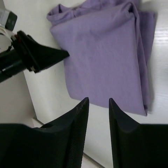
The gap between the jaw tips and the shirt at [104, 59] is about 14 centimetres.
